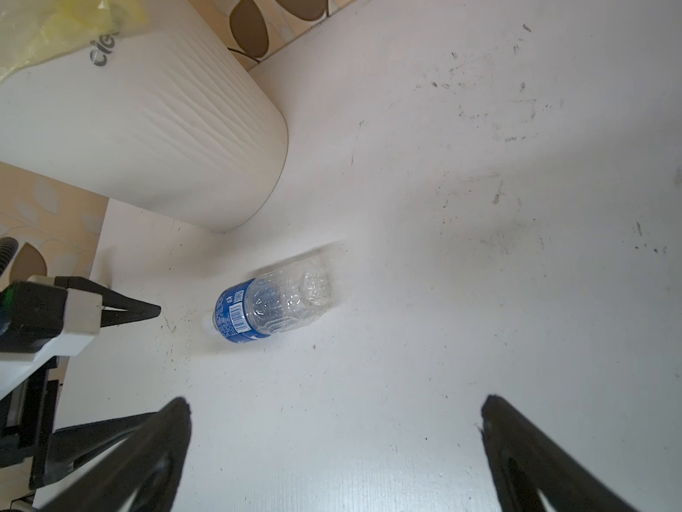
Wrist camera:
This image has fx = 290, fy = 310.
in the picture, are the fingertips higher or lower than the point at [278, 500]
Higher.
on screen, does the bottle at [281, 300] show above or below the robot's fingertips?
Above.
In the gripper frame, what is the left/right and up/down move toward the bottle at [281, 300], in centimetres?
Left by 5.6 centimeters, down by 10.0 centimeters.
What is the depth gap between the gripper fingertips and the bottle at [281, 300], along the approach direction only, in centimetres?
~19.2 centimeters.
